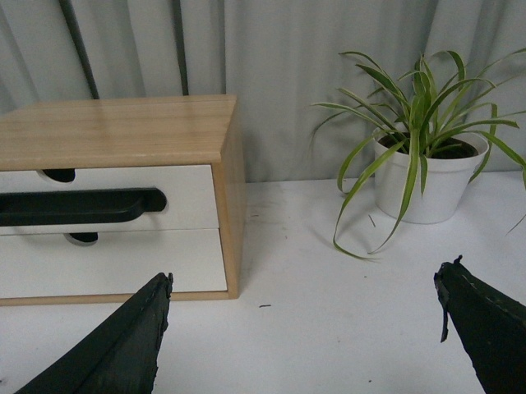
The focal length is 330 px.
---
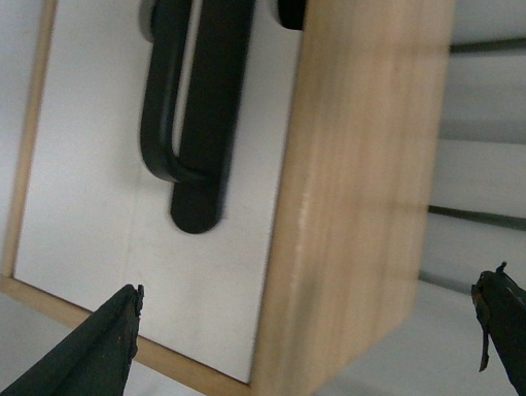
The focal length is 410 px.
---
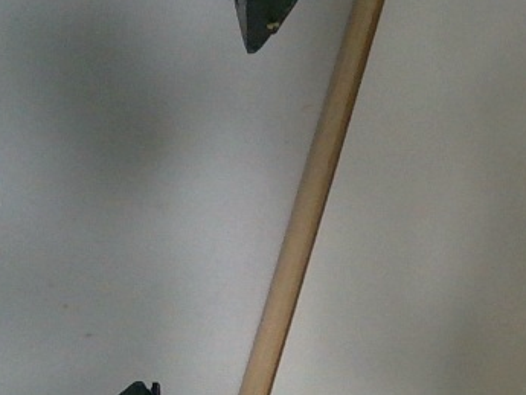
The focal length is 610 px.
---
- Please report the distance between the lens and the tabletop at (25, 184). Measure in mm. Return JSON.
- {"estimate_mm": 179}
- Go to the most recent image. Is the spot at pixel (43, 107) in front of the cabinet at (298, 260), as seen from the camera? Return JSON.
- {"estimate": true}
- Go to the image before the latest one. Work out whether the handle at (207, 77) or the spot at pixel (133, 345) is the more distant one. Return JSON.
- {"estimate": "handle at (207, 77)"}
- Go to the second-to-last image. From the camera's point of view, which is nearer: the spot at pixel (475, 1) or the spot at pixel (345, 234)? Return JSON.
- {"estimate": "spot at pixel (345, 234)"}
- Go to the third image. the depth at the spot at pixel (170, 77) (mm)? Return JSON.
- {"estimate_mm": 198}
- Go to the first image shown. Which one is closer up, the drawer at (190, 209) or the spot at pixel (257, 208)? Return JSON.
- {"estimate": "drawer at (190, 209)"}
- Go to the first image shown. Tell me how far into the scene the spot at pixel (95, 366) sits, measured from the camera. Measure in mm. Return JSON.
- {"estimate_mm": 64}
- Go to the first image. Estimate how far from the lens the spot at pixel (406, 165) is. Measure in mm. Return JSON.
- {"estimate_mm": 506}
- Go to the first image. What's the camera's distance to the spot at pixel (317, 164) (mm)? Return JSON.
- {"estimate_mm": 697}
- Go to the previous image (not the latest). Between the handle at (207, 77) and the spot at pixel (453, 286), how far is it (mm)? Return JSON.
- {"estimate_mm": 347}
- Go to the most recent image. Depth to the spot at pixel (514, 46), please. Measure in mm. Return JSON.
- {"estimate_mm": 179}
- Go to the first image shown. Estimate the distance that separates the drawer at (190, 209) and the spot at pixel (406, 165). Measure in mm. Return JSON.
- {"estimate_mm": 343}
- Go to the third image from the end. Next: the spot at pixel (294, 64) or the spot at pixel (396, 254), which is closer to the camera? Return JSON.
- {"estimate": "spot at pixel (396, 254)"}
